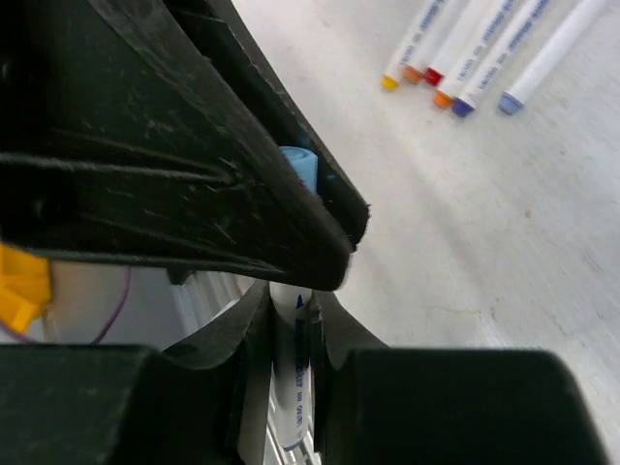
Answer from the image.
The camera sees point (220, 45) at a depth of 8.9cm.
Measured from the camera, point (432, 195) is 23.6cm away.
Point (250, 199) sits 7.9cm from the camera.
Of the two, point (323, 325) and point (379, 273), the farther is point (379, 273).
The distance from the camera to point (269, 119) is 9.3cm.
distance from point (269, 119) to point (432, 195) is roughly 16.7cm
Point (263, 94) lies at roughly 9.2cm from the camera.
